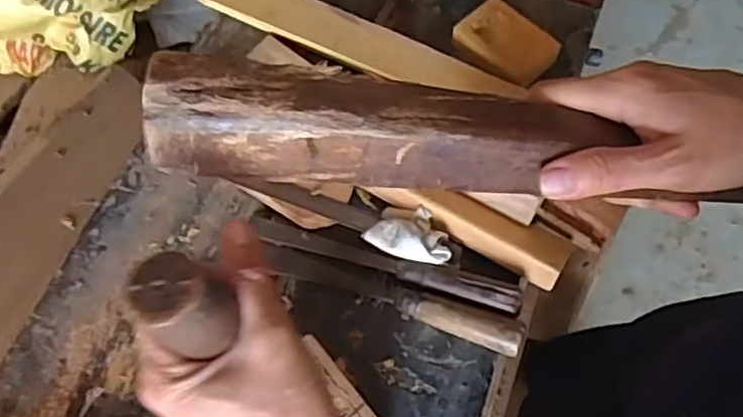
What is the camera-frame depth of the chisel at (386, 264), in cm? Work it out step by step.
Edges: (250, 220), (521, 300)
True size across the view ≈ 25.1 cm
Apparent size = √((521 - 250)² + (300 - 220)²) = 283 px
Focal length ≈ 670 px
Distance from the camera = focal length · true size / apparent size = 670 · 25.1 / 283 = 59.4 cm
